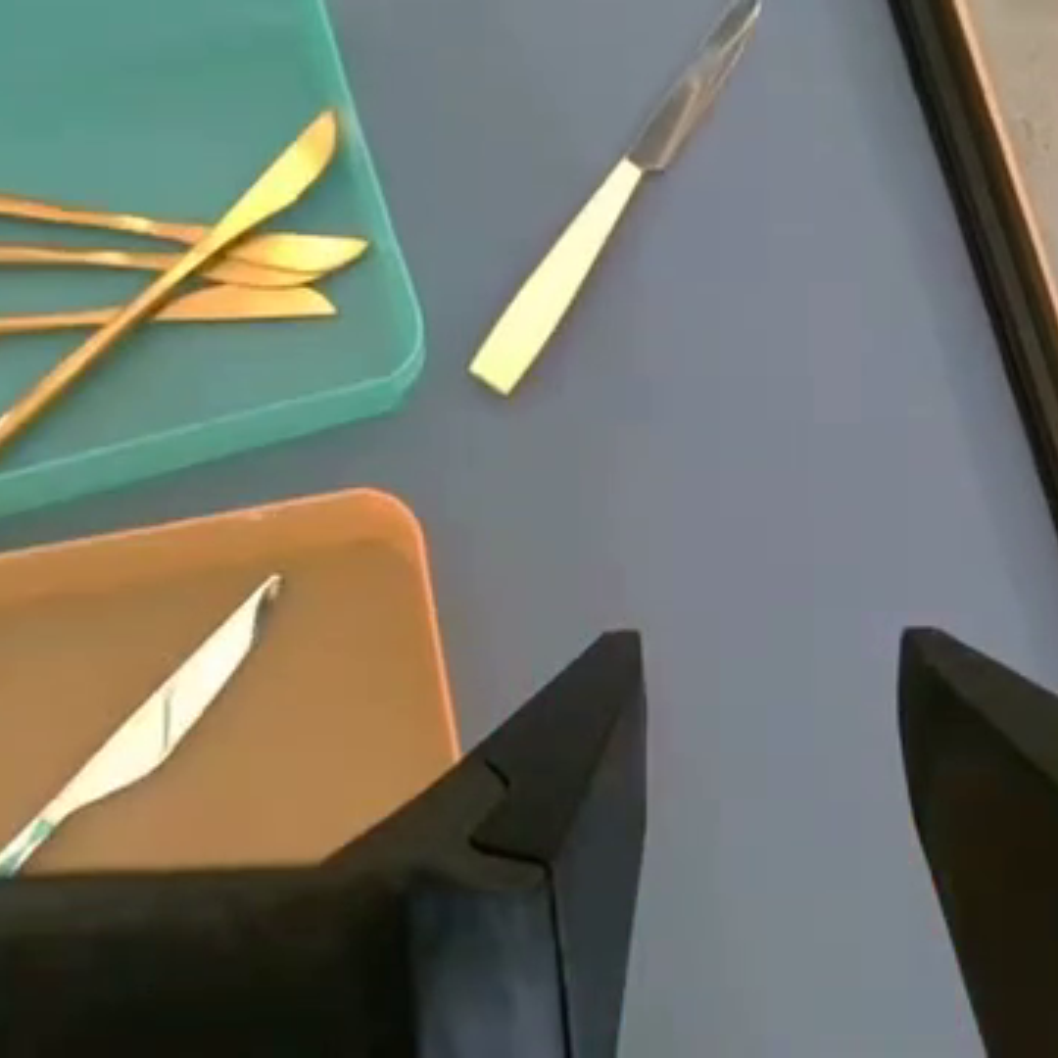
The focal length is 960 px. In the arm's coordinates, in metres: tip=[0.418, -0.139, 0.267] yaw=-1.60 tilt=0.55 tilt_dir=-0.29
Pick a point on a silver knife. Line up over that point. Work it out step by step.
Silver knife: at (527, 324)
Where the gripper would land: (583, 695)
Offset right in the image ~ -0.027 m
Offset up in the image ~ 0.144 m
Image right, in the arm's axes = (cos(yaw), sin(yaw)) = (cos(-1.60), sin(-1.60)) = (-0.029, -1.000)
Image up, in the arm's axes = (-sin(yaw), cos(yaw)) = (1.000, -0.029)
Move = offset right * image right + offset up * image up = -0.027 * (-0.029, -1.000) + 0.144 * (1.000, -0.029) = (0.145, 0.023) m
Target = tip + move = (0.418, -0.139) + (0.145, 0.023) = (0.563, -0.116) m
Length of the move = sqrt(0.145**2 + 0.023**2) = 0.147 m
Lined up before the move (within 0.02 m)? 0.147 >= 0.02, so no
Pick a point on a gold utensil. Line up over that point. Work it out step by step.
Gold utensil: at (304, 160)
Where the gripper would land: (583, 695)
Offset right in the image ~ -0.116 m
Offset up in the image ~ 0.205 m
Image right, in the arm's axes = (cos(yaw), sin(yaw)) = (cos(-1.60), sin(-1.60)) = (-0.029, -1.000)
Image up, in the arm's axes = (-sin(yaw), cos(yaw)) = (1.000, -0.029)
Move = offset right * image right + offset up * image up = -0.116 * (-0.029, -1.000) + 0.205 * (1.000, -0.029) = (0.208, 0.110) m
Target = tip + move = (0.418, -0.139) + (0.208, 0.110) = (0.626, -0.029) m
Length of the move = sqrt(0.208**2 + 0.110**2) = 0.235 m
Lined up before the move (within 0.02 m)? 0.235 >= 0.02, so no
